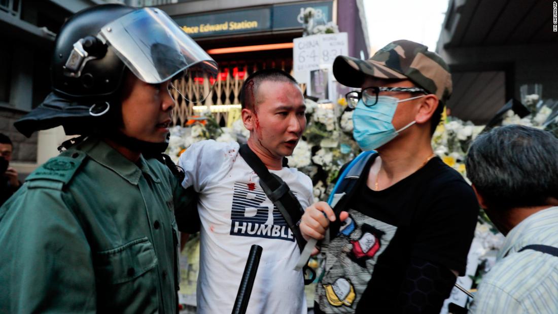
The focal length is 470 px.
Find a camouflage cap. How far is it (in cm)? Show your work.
Pixel: (397, 68)
Opposite edges: (333, 63), (449, 71)
Size in pixels = sqrt((449 - 333)^2 + (71 - 63)^2) = 116 px
Actual size ≈ 22.1 cm
Distance from the camera = focal length * actual size / size in pixels = 470 * 22.1 / 116 = 89.5 cm
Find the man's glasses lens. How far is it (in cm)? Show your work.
Pixel: (364, 96)
Opposite edges: (346, 99), (377, 95)
Size in pixels = sqrt((377 - 346)^2 + (99 - 95)^2) = 31 px
Actual size ≈ 6.2 cm
Distance from the camera = focal length * actual size / size in pixels = 470 * 6.2 / 31 = 94.0 cm
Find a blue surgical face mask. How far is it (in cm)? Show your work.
Pixel: (377, 122)
Opposite edges: (356, 143), (423, 95)
Size in pixels = sqrt((423 - 356)^2 + (143 - 95)^2) = 82 px
Actual size ≈ 16.3 cm
Distance from the camera = focal length * actual size / size in pixels = 470 * 16.3 / 82 = 93.4 cm
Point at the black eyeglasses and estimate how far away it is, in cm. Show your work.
Pixel: (374, 94)
Opposite edges: (346, 98), (425, 90)
Size in pixels = sqrt((425 - 346)^2 + (98 - 90)^2) = 79 px
Actual size ≈ 16.1 cm
Distance from the camera = focal length * actual size / size in pixels = 470 * 16.1 / 79 = 95.8 cm
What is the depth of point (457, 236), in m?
0.754
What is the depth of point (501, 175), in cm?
83.9
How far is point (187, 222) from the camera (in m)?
1.158
